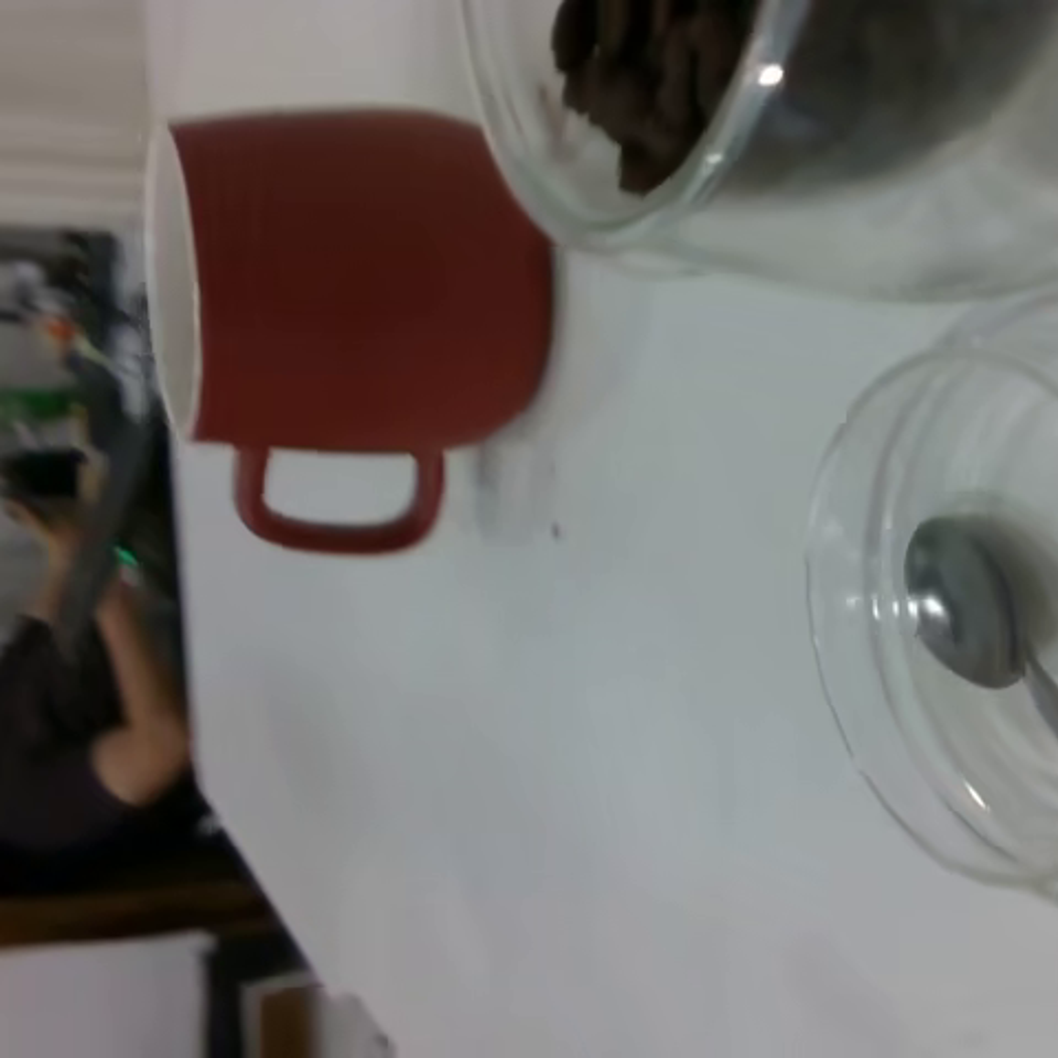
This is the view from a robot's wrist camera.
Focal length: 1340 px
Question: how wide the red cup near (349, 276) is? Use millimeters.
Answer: 111 mm

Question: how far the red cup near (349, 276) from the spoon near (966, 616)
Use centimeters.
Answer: 18.5 cm

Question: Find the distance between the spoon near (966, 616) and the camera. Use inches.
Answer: 8.1 in

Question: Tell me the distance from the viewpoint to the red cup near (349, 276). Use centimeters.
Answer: 32.1 cm

